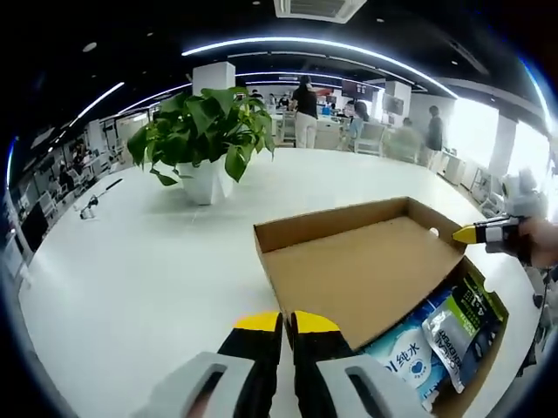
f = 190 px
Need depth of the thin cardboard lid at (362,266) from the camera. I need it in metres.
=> roughly 0.206 metres
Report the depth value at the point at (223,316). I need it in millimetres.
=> roughly 223 millimetres
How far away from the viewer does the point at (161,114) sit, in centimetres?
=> roughly 26.8 centimetres
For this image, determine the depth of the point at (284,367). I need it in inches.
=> roughly 6.8 inches
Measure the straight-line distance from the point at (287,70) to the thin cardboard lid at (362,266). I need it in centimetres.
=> roughly 641.9 centimetres
